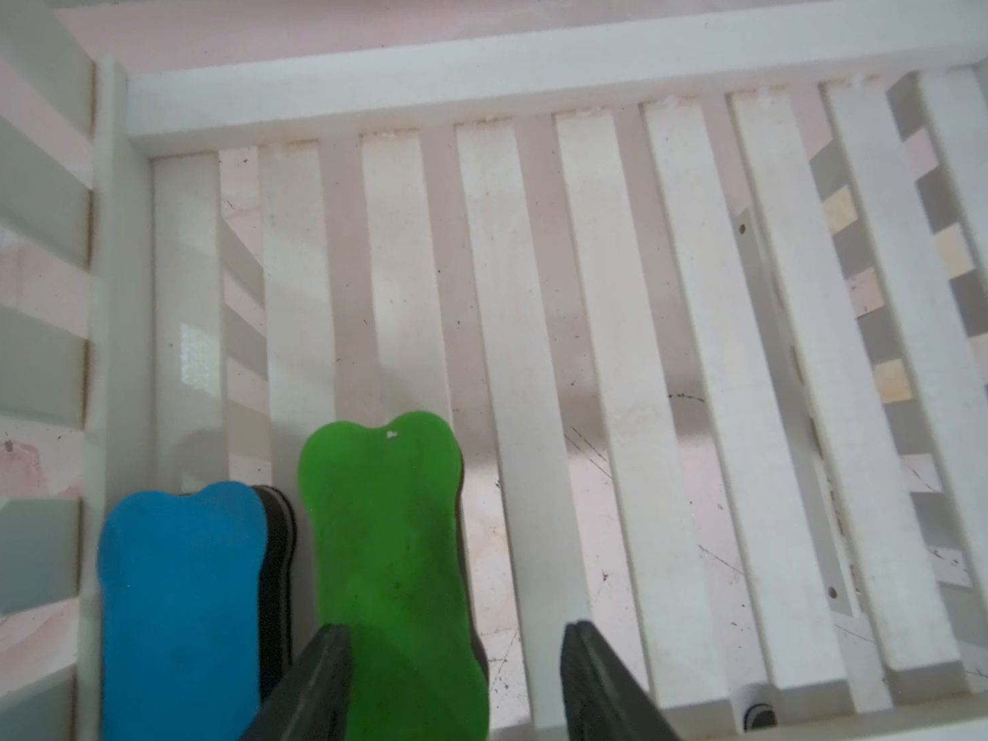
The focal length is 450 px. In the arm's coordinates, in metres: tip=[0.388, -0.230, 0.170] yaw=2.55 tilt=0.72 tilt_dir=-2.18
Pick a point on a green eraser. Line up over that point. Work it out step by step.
Green eraser: pixel (392, 559)
Spot straight below the gripper: (457, 648)
Error right in the picture ≈ -0.015 m
Error up in the picture ≈ 0.017 m
Picture right, in the arm's axes = (cos(yaw), sin(yaw)) = (cos(2.55), sin(2.55)) = (-0.830, 0.558)
Picture up, in the arm's axes = (-sin(yaw), cos(yaw)) = (-0.558, -0.830)
Move = error right * picture right + error up * picture up = -0.015 * (-0.830, 0.558) + 0.017 * (-0.558, -0.830) = (0.003, -0.022) m
Goal = tip + move = (0.388, -0.230) + (0.003, -0.022) = (0.391, -0.252) m
Distance to move = sqrt(0.003^2 + (-0.022)^2) = 0.022 m
Lined up already (within 0.02 m)? 0.022 >= 0.02, so no
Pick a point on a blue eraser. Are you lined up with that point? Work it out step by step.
Blue eraser: pixel (177, 630)
Spot straight below the gripper: (457, 648)
Error right in the picture ≈ -0.061 m
Error up in the picture ≈ 0.003 m
Picture right, in the arm's axes = (cos(yaw), sin(yaw)) = (cos(2.55), sin(2.55)) = (-0.830, 0.558)
Picture up, in the arm's axes = (-sin(yaw), cos(yaw)) = (-0.558, -0.830)
Move = error right * picture right + error up * picture up = -0.061 * (-0.830, 0.558) + 0.003 * (-0.558, -0.830) = (0.049, -0.037) m
Goal = tip + move = (0.388, -0.230) + (0.049, -0.037) = (0.437, -0.267) m
Distance to move = sqrt(0.049^2 + (-0.037)^2) = 0.061 m
Lined up (within 0.02 m)? 0.061 >= 0.02, so no
